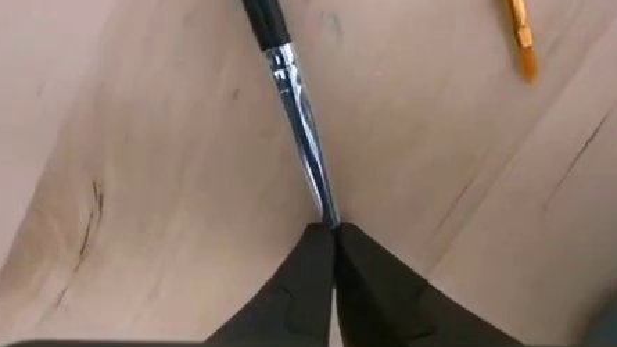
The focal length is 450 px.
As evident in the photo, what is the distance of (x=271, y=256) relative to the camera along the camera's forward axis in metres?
0.098

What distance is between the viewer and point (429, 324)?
0.061 metres

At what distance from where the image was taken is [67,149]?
0.087 m

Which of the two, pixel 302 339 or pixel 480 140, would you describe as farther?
pixel 480 140

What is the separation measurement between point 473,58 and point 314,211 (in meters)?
0.044

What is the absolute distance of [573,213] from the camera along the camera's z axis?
103 mm

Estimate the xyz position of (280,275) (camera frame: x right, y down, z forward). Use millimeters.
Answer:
(-5, 17, 75)

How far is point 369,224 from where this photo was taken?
3.89 inches

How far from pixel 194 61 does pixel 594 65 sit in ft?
0.263

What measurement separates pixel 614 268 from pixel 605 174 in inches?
1.01

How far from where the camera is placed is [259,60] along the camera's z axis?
8.6 centimetres

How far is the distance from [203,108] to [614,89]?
85 mm

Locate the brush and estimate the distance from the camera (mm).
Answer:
(279,70), 85 mm

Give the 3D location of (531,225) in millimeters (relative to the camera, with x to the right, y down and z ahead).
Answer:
(51, 12, 103)

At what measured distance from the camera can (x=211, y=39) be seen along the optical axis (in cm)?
8.4

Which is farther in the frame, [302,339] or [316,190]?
[316,190]

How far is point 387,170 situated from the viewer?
96 millimetres
